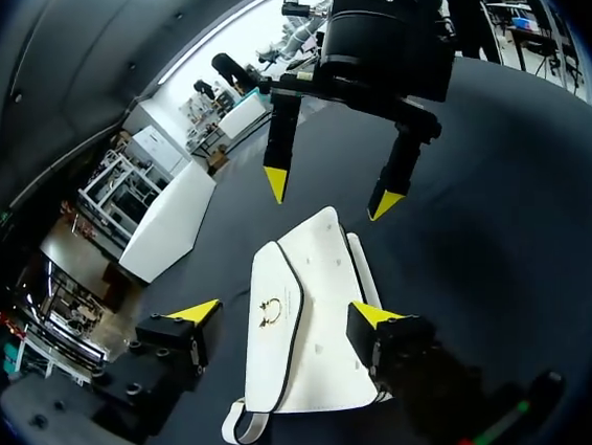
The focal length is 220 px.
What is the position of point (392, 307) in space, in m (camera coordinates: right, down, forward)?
(0.096, 0.082, 0.192)

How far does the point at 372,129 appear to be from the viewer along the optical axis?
0.417 m

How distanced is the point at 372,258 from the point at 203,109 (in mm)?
5799

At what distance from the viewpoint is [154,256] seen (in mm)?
583

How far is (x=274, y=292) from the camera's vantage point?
22.0 cm

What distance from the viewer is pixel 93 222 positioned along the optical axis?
76.91 inches

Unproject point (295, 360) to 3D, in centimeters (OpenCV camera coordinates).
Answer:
(0.1, 11.3, 15.7)

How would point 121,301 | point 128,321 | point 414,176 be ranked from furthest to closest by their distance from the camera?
point 121,301
point 128,321
point 414,176

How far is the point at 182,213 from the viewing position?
610mm

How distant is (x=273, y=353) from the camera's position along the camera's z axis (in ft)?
0.560

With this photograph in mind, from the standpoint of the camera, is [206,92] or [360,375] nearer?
[360,375]

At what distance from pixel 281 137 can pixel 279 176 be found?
36 millimetres

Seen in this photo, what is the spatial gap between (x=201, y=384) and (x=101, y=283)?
439.2 cm

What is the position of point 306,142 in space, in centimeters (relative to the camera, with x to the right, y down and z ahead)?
(3.1, -21.4, 57.0)

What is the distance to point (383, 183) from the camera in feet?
0.633

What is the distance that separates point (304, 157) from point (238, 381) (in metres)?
0.477

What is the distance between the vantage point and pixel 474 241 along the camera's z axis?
0.173 meters

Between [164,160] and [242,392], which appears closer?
[242,392]

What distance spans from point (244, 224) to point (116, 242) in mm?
2877

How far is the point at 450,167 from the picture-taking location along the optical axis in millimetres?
243

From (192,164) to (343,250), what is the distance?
778 mm

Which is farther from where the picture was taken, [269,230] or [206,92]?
[206,92]

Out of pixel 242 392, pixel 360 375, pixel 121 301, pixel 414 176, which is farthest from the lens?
pixel 121 301
